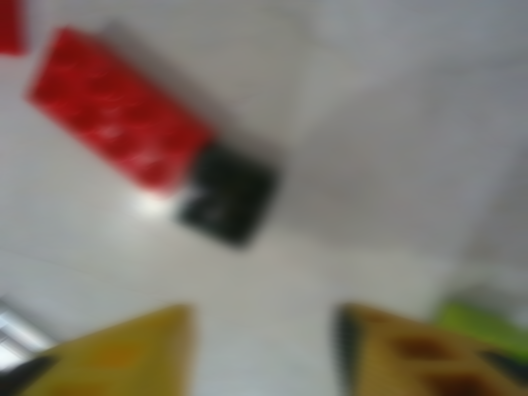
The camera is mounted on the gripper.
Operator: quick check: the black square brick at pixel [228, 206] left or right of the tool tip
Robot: left
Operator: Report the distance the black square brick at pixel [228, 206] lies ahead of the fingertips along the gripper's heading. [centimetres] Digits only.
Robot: 4.0
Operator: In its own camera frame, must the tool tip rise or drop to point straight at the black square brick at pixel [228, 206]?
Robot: up
